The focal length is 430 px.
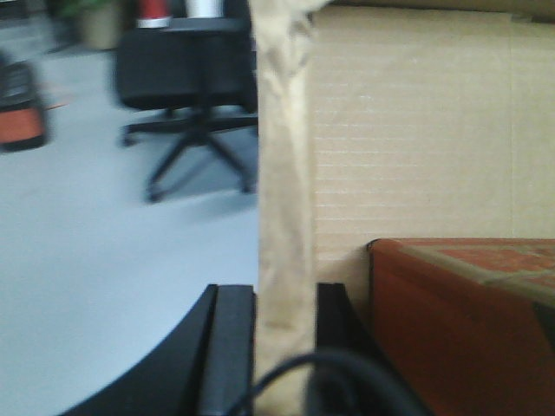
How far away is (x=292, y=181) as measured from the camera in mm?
84

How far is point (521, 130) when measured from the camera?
279mm

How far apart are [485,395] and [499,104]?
7.12 inches

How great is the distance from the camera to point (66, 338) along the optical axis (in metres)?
1.04

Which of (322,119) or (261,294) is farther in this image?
(322,119)

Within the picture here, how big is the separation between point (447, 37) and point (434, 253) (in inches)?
5.76

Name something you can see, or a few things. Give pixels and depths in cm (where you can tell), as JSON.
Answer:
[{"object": "back wall", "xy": [408, 129], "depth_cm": 25.5}, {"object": "black office chair", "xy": [186, 79]}]

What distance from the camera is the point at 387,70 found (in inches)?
10.19

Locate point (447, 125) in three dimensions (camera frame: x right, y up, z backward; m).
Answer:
(0.109, 0.039, -0.260)

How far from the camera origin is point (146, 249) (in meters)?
1.12

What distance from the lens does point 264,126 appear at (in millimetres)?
84

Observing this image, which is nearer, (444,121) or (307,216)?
(307,216)

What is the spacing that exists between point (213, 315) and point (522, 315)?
115mm

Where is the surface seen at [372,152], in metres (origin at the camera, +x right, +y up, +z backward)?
(0.063, 0.022, -0.257)

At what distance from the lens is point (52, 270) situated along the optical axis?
108.9cm

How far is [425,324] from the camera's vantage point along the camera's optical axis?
7.77 inches

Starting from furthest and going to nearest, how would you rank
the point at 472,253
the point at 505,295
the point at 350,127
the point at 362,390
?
the point at 350,127
the point at 472,253
the point at 505,295
the point at 362,390
